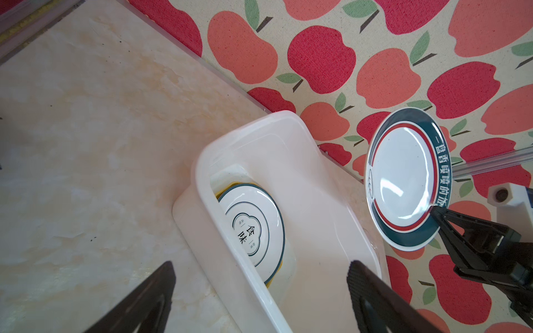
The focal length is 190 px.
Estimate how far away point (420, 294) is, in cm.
68.2
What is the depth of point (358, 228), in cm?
32.7
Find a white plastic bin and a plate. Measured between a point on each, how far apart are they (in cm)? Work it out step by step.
White plastic bin: at (269, 153), depth ≈ 38.0 cm
Plate: at (408, 170), depth ≈ 25.8 cm
Difference in the image plane ≈ 19.0 cm
Depth difference = 38.0 - 25.8 = 12.2 cm
Straight-line distance = √(difference in the image plane² + depth difference²) = √(19.0² + 12.2²) = 22.6 cm
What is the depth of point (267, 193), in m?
0.419
